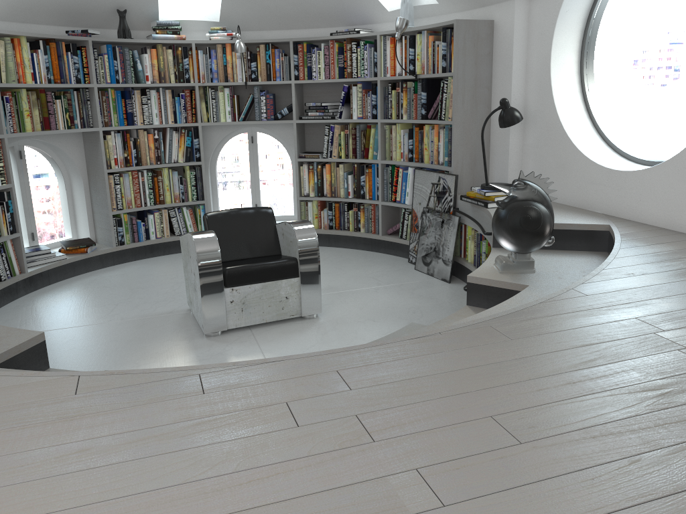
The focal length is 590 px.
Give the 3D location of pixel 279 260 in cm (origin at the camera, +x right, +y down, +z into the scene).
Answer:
(-43, 14, 399)

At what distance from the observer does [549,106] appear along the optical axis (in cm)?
436

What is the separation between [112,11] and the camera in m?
5.38

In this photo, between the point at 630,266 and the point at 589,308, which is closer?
the point at 589,308

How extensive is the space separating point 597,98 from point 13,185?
18545 mm

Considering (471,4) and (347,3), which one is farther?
(347,3)

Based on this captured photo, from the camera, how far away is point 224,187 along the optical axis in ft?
99.1

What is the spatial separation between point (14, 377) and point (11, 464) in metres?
0.50

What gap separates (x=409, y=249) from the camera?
5.41m

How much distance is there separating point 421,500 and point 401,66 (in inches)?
169

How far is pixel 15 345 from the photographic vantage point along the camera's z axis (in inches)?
97.8

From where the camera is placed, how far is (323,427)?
148 centimetres

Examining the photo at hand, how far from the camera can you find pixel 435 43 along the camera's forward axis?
4.89 metres

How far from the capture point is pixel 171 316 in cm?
424

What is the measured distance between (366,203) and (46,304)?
2.98 metres

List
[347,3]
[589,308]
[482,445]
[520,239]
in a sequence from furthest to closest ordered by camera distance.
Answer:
1. [347,3]
2. [520,239]
3. [589,308]
4. [482,445]

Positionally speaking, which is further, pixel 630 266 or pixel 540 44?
pixel 540 44

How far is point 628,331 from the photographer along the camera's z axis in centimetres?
202

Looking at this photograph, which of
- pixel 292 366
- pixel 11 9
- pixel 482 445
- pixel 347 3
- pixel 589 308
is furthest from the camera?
pixel 347 3

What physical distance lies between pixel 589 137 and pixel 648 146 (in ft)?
63.7

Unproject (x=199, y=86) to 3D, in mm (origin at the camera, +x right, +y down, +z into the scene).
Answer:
(-1403, -1504, 5824)

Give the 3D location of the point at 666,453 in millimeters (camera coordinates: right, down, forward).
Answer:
(731, 484, 1340)

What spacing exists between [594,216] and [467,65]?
1.61 meters
